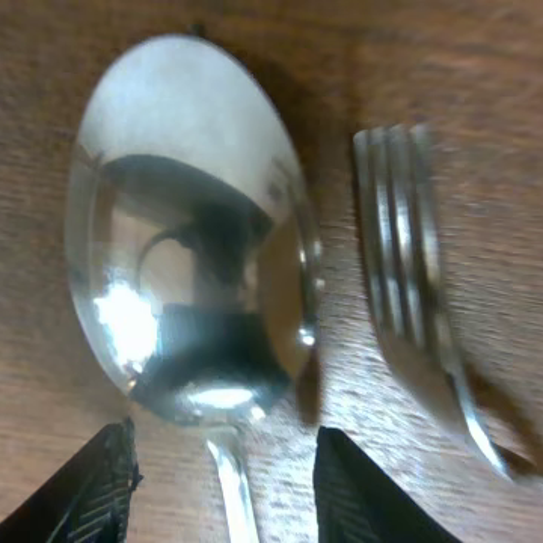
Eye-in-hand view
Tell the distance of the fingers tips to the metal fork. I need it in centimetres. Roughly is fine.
6
